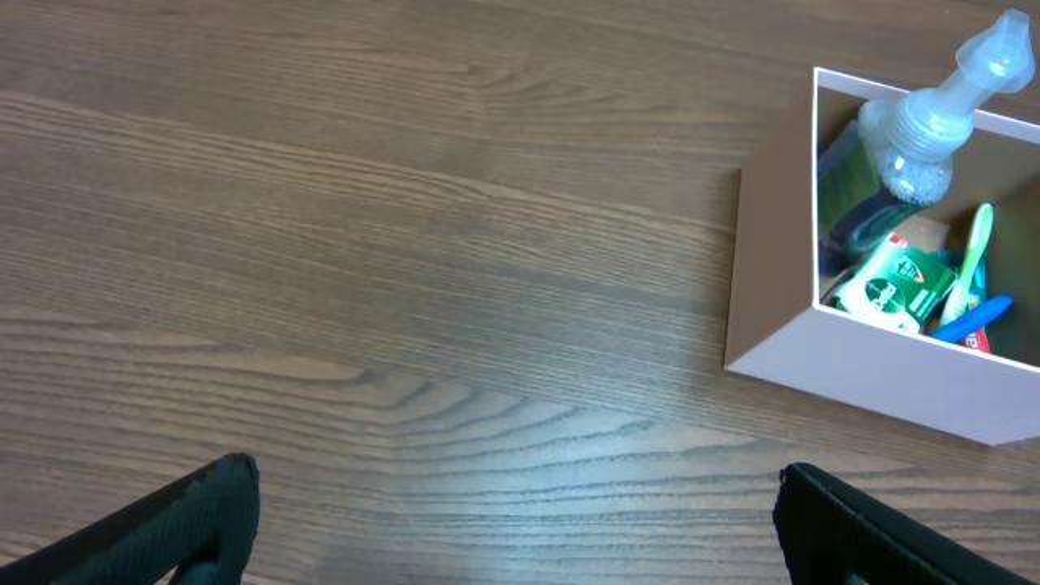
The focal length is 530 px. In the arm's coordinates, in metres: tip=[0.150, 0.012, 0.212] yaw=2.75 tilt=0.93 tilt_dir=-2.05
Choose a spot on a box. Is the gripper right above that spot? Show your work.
Box: at (930, 382)
Where the gripper would land: (470, 534)
Gap right in the image ~ 0.254 m
Gap up in the image ~ 0.078 m
Image right, in the arm's axes = (cos(yaw), sin(yaw)) = (cos(2.75), sin(2.75)) = (-0.924, 0.382)
Image up, in the arm's axes = (-sin(yaw), cos(yaw)) = (-0.382, -0.924)
Move = gap right * image right + gap up * image up = 0.254 * (-0.924, 0.382) + 0.078 * (-0.382, -0.924) = (-0.264, 0.025) m
New position = tip + move = (0.150, 0.012) + (-0.264, 0.025) = (-0.114, 0.037) m
Distance to move = sqrt((-0.264)**2 + 0.025**2) = 0.265 m
Lined up (within 0.02 m)? 0.265 >= 0.02, so no
